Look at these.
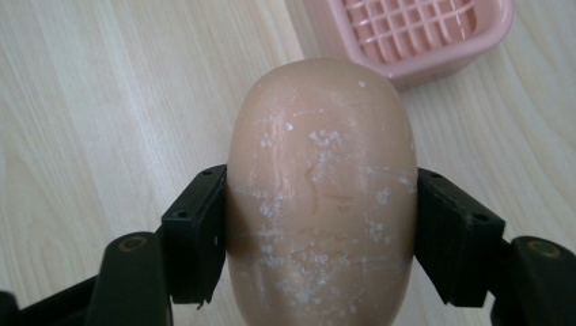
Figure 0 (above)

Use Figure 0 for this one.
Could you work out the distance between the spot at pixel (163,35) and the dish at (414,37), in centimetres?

13.1 centimeters

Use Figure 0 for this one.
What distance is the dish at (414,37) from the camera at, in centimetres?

12.9 centimeters

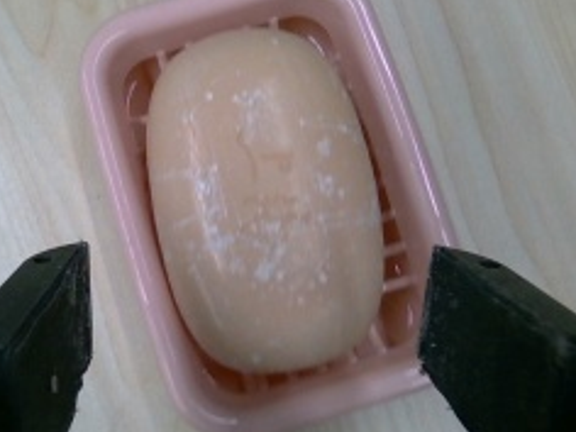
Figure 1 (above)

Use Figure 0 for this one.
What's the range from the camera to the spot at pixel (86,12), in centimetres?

16.4 centimeters

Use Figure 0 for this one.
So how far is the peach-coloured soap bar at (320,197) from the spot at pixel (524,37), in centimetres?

18.1 centimeters

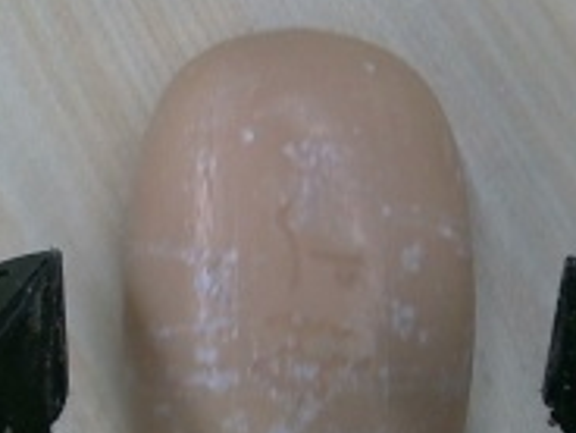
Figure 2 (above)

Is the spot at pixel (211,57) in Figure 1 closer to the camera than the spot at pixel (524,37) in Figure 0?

yes

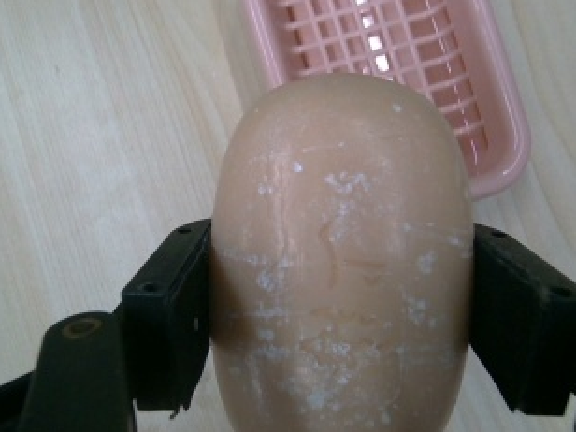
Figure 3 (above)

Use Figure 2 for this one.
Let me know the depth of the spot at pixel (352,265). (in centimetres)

10.5 centimeters

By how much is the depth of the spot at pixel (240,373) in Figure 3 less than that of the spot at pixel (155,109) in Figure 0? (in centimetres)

8.5 centimeters

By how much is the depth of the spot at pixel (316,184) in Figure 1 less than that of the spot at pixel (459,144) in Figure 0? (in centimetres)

3.5 centimeters

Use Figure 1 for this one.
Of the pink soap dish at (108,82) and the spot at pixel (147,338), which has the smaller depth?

the pink soap dish at (108,82)

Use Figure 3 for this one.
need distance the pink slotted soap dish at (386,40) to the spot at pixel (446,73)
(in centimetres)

2.6 centimeters

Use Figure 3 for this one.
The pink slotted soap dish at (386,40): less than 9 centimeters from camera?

no

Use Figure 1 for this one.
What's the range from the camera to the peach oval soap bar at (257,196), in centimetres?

12.8 centimeters

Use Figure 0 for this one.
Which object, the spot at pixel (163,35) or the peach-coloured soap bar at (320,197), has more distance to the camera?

the spot at pixel (163,35)

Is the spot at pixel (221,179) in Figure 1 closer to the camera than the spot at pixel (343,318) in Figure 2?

no

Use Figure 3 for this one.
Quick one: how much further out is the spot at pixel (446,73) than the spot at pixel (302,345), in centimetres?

8.0 centimeters

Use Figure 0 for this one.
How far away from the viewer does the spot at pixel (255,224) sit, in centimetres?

7.5 centimeters

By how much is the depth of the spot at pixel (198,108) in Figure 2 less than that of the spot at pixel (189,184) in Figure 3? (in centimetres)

6.2 centimeters

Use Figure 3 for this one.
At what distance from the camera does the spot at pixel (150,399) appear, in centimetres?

7.0 centimeters

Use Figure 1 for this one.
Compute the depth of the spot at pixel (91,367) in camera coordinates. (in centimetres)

15.9 centimeters

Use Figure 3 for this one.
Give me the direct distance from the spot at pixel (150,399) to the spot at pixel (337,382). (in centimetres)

3.3 centimeters

